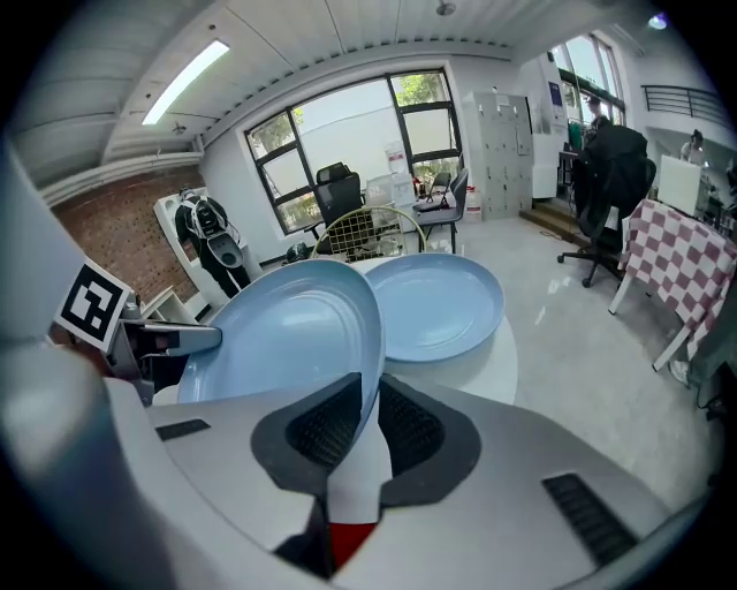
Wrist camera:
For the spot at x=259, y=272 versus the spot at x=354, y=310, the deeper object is the spot at x=259, y=272.
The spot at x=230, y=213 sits 8.8 feet from the camera.
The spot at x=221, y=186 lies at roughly 7.8 feet from the camera.
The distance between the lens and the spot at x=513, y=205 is 6.7 feet.
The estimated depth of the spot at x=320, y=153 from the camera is 8.0 feet.
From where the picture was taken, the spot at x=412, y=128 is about 7.1 feet away.
